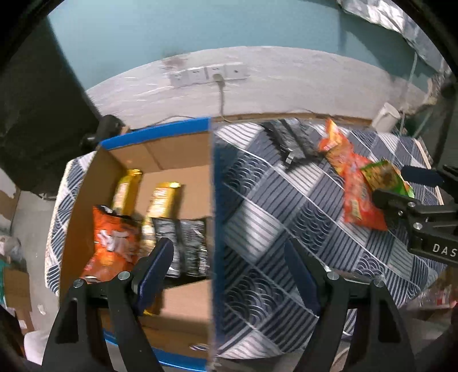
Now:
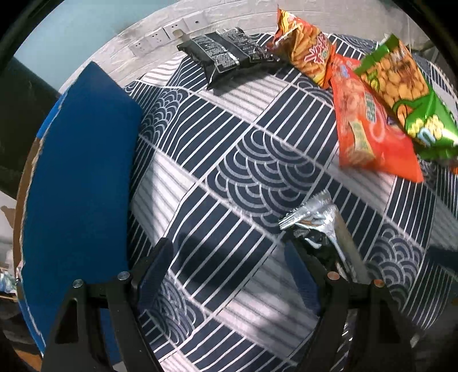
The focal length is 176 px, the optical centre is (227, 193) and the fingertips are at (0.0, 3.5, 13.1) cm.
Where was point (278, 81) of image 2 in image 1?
[318, 169]
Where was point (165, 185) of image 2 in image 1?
[259, 225]
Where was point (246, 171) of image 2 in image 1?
[304, 222]
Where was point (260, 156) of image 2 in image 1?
[309, 215]
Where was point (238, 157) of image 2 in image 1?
[300, 215]
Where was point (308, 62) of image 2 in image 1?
[336, 160]
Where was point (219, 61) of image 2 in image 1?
[294, 152]
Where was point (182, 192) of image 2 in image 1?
[276, 231]
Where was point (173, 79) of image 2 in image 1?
[253, 147]
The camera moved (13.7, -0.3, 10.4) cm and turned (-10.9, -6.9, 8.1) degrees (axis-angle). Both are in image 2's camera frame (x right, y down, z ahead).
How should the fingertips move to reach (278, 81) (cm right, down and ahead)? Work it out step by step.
Match in image 1: (318, 169)
Lens distortion: too large to triangulate
Estimated depth: about 15.9 cm
Right of the camera: about 5.6 cm
Down from the camera: about -12.3 cm
From the fingertips = (right, down, depth) - fingertips = (5.6, -12.3, 15.9) - (0.0, 3.5, 13.1) = (5.6, -15.8, 2.8) cm
If I closed now, would that point be between the fingertips? no
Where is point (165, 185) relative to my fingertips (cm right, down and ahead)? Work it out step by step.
Match in image 1: (259, 225)
Lens distortion: small
With the camera's turn undone = (259, 225) rotated by (10.9, 6.9, -8.1) degrees = (283, 185)
Shift in x = 283 - 165 = 118 px
Pixels from centre = 283 - 227 = 56 px
Depth = (focal length * move right - pixels from centre * move ahead) / shift = (176 * 13.7 - 56 * 10.4) / 118 = (2411.2 - 582.4) / 118 = 1828.8 / 118 = 15.5 cm
Right of the camera: about -5.8 cm
Down from the camera: about -0.7 cm
From the fingertips = (right, down, depth) - fingertips = (-5.8, -0.7, 15.5) - (0.0, 3.5, 13.1) = (-5.8, -4.2, 2.4) cm
If I closed now, would that point be between the fingertips? no
